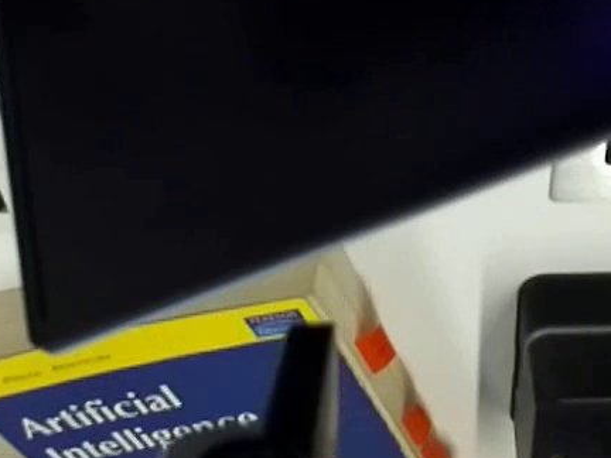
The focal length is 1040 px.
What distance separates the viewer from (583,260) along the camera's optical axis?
470 mm

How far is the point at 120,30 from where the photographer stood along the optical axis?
202mm

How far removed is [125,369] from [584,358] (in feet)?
0.669

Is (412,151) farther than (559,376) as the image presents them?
No

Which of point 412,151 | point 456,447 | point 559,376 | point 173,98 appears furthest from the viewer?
point 456,447

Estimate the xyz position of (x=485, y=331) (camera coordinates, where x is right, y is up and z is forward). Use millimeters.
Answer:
(90, -51, 507)

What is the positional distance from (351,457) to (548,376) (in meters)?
0.114

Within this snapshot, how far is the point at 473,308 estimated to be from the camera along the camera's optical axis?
0.495 metres

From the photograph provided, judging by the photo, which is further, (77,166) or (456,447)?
(456,447)

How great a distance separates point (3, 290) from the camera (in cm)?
50.2

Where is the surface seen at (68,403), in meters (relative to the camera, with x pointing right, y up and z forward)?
(-0.108, -0.081, 0.493)

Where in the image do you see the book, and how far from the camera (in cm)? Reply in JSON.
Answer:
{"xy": [144, 424], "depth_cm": 50.1}

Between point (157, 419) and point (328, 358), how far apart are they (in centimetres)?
36.8

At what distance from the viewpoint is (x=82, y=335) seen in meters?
0.197

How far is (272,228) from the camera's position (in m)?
0.181

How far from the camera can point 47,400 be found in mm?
492

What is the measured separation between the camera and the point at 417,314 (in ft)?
1.641
